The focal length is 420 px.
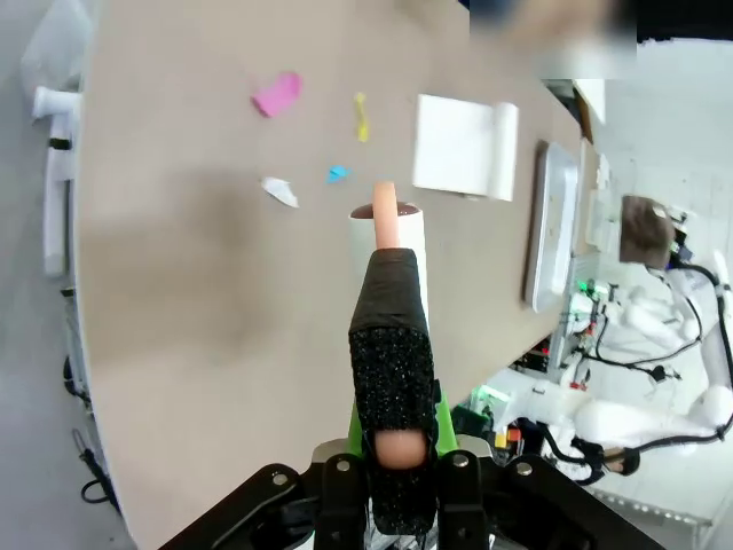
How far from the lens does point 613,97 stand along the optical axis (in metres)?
2.982

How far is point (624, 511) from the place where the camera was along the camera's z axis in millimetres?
3181

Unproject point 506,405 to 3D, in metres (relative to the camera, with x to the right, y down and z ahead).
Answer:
(0.383, 0.338, 1.058)

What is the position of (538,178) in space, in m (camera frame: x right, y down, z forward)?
(0.342, -0.204, 0.760)

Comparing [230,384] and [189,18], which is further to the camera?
[230,384]

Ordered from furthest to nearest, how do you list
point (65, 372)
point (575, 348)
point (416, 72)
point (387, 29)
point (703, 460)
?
point (703, 460), point (575, 348), point (65, 372), point (416, 72), point (387, 29)

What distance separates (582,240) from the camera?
2023 millimetres

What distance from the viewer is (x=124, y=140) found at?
214 millimetres

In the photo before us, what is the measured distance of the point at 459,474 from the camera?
0.096m

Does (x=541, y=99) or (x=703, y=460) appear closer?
(x=541, y=99)

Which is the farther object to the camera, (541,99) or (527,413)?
(527,413)

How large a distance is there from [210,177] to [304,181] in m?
0.087

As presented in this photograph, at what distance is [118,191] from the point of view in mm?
218

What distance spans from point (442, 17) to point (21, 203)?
38.16 inches

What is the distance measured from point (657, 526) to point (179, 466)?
15.024 ft

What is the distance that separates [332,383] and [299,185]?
0.196m

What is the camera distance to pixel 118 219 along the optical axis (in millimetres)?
222

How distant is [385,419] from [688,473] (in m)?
4.561

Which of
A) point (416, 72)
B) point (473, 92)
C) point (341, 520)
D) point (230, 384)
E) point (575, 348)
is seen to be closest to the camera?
point (341, 520)

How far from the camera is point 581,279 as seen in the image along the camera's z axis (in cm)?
222.3

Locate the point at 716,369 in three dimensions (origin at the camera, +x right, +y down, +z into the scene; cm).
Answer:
(93.0, 23.5, 80.5)

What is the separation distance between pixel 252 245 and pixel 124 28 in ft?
0.601

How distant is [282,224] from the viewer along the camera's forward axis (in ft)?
1.060
